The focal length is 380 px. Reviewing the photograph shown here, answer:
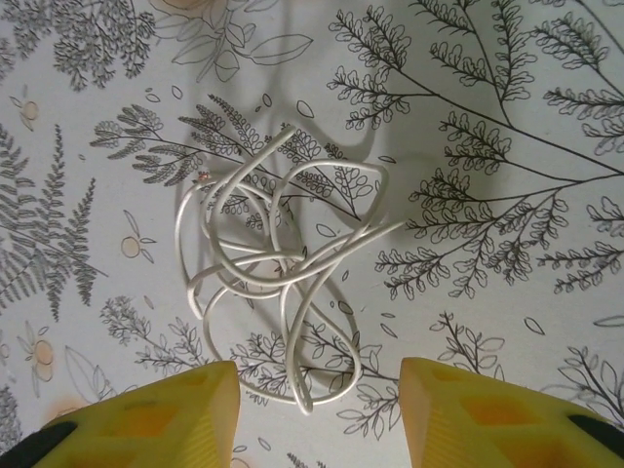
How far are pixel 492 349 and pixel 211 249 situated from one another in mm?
90

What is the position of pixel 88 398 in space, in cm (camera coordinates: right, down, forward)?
(-9.1, 6.6, 15.1)

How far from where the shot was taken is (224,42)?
0.12 m

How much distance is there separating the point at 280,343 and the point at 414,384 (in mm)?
52

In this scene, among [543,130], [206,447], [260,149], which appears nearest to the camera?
[206,447]

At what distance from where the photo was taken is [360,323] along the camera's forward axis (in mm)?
112

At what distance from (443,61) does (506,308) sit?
67 mm

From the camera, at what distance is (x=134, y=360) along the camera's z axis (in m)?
0.14

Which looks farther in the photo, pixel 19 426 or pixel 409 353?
pixel 19 426

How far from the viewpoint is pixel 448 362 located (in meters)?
0.10

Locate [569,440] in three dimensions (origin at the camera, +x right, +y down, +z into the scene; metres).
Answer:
(0.039, 0.031, 0.057)

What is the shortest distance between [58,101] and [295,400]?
5.61 inches

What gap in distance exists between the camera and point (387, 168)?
0.11 m

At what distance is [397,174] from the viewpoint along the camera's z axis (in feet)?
0.35

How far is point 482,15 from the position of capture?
0.10 m

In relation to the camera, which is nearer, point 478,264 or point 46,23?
point 478,264

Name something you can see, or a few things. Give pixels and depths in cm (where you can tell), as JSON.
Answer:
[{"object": "cables", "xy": [278, 258]}, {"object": "counter", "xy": [546, 370], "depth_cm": 9.6}]

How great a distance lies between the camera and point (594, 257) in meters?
0.09
